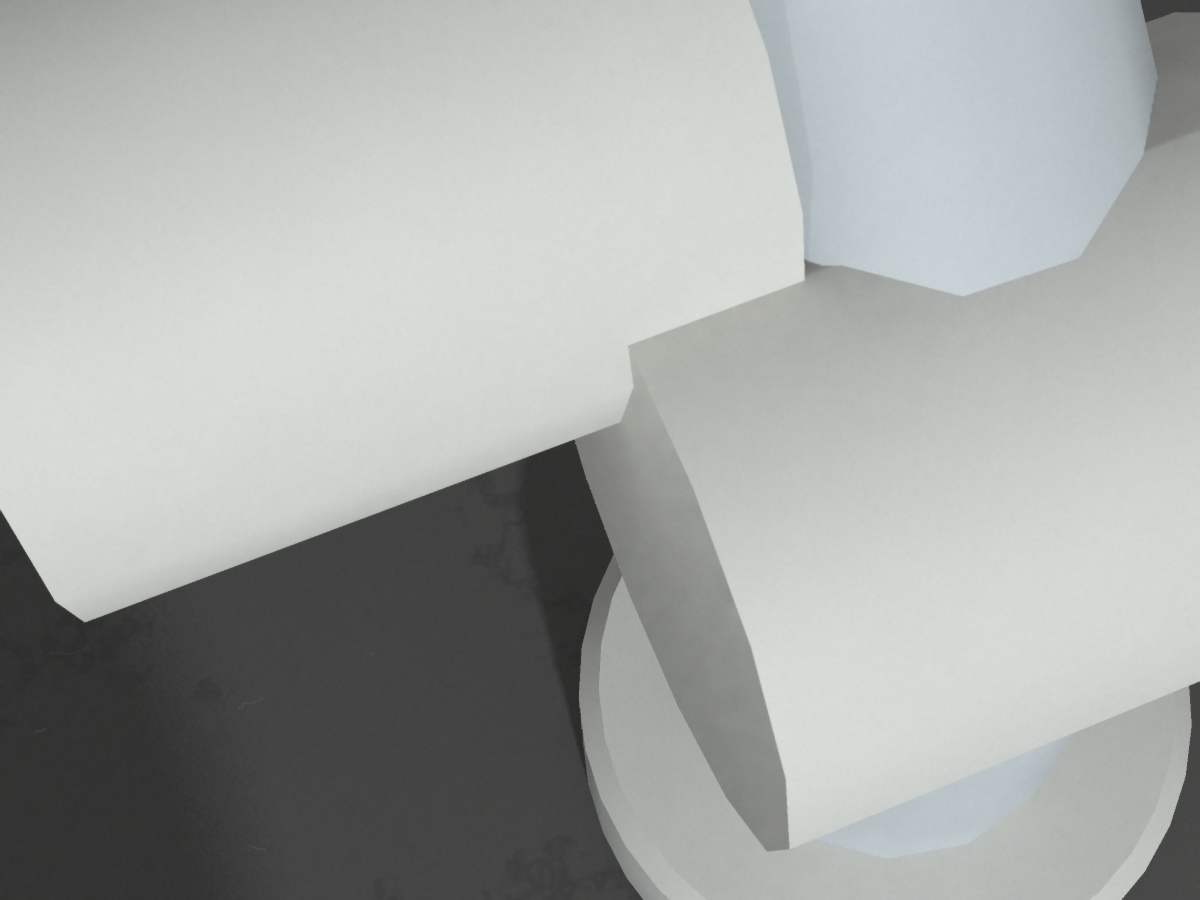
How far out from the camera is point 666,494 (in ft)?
0.872

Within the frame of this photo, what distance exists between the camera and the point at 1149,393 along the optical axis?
25.4cm

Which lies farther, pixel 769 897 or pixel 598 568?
pixel 598 568

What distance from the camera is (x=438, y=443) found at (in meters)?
0.254

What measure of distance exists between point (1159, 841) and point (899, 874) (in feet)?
0.167

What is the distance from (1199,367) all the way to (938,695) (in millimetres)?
52

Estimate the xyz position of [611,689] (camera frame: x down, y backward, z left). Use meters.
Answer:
(0.047, -0.405, -0.002)

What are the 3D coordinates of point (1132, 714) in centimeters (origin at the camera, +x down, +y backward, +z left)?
(5.1, -40.1, -10.3)

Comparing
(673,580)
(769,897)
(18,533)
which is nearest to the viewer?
(18,533)

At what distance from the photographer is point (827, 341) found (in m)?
0.253

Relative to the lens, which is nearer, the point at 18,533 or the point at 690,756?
the point at 18,533

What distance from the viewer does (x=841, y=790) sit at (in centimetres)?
26.6

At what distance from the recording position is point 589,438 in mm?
315

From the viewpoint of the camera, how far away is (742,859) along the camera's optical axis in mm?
391

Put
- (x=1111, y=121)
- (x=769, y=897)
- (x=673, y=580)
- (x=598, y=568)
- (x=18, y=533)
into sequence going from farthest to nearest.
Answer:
(x=598, y=568) > (x=769, y=897) > (x=673, y=580) > (x=1111, y=121) > (x=18, y=533)

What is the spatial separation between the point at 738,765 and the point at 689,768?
11.0cm

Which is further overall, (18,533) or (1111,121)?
(1111,121)

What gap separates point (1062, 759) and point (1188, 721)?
27mm

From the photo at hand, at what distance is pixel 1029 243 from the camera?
25.6 cm

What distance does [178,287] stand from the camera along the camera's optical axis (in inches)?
9.00

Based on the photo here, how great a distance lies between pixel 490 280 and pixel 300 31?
3.5cm

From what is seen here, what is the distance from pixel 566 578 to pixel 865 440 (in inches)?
8.24

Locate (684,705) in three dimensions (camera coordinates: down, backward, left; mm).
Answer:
(40, -320, -13)
